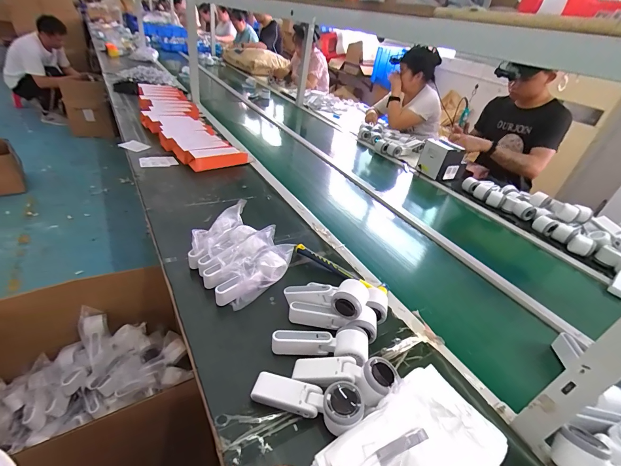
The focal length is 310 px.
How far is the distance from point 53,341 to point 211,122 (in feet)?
3.674

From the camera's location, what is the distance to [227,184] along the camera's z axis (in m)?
1.050

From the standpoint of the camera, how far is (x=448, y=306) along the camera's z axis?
71.8 centimetres

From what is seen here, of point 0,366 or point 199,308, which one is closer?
point 199,308

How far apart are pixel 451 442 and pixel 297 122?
207.0 centimetres

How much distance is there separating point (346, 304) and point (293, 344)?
11.7 cm

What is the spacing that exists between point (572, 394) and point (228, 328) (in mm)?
546

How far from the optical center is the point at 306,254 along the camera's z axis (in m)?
0.772

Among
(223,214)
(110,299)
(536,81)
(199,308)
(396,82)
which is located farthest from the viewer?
(396,82)

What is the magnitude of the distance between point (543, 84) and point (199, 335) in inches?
65.01

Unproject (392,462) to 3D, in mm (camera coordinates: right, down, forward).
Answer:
(79, 221, 297)

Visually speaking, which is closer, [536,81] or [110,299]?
[110,299]

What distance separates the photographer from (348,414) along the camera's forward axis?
0.421m

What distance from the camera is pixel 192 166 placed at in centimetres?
107.2

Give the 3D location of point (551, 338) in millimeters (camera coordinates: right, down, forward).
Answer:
(520, 227, 665)

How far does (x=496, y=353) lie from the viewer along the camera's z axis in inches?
24.74

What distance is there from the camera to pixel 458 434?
16.76 inches

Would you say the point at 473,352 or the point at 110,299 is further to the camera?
the point at 110,299

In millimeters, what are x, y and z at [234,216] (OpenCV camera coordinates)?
(-187, -39, 757)

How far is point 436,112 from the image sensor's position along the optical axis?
185.0 centimetres

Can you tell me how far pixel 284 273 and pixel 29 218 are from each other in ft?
6.590

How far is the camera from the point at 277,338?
0.534 meters

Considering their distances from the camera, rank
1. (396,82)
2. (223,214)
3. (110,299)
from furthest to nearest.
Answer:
(396,82), (110,299), (223,214)
